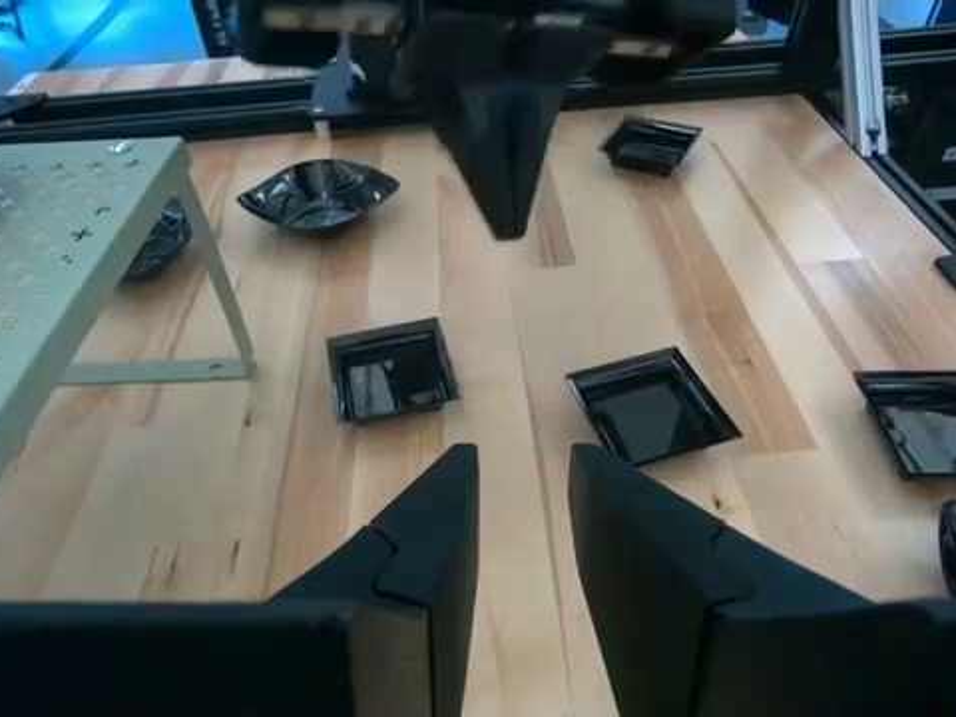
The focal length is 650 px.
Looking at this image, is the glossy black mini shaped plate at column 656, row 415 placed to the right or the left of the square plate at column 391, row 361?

right

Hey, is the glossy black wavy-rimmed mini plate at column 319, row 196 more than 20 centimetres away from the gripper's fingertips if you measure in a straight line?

yes

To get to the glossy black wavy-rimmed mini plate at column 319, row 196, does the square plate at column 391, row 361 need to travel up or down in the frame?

up

